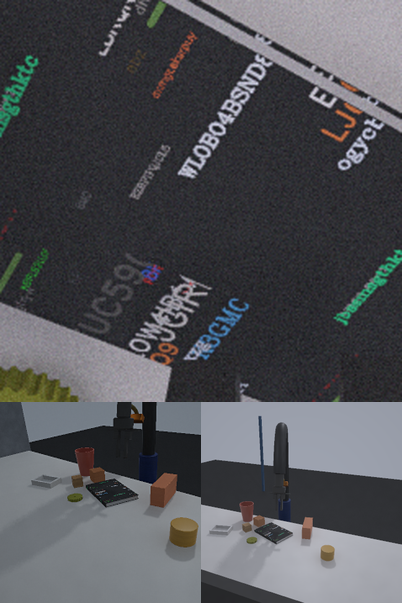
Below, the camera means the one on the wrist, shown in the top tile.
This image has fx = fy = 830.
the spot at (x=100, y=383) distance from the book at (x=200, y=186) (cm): 11
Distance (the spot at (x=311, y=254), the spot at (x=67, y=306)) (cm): 8
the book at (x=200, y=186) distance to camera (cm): 24
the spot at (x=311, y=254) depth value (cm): 25
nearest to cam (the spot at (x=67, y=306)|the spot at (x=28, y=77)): spot at (x=28, y=77)
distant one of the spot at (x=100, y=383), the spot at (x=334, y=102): spot at (x=100, y=383)
